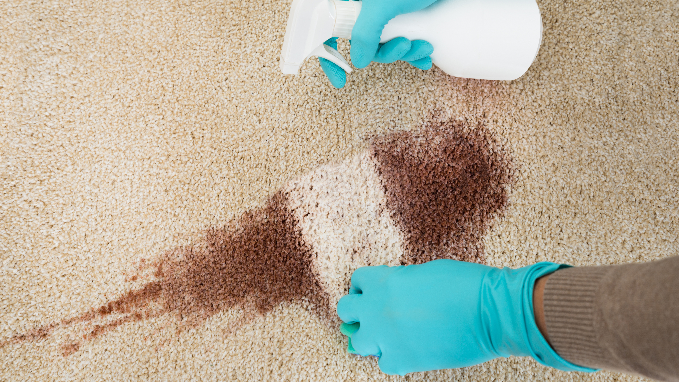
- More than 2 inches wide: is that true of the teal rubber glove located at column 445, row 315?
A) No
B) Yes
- B)
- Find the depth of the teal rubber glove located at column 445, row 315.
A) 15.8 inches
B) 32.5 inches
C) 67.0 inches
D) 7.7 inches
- A)
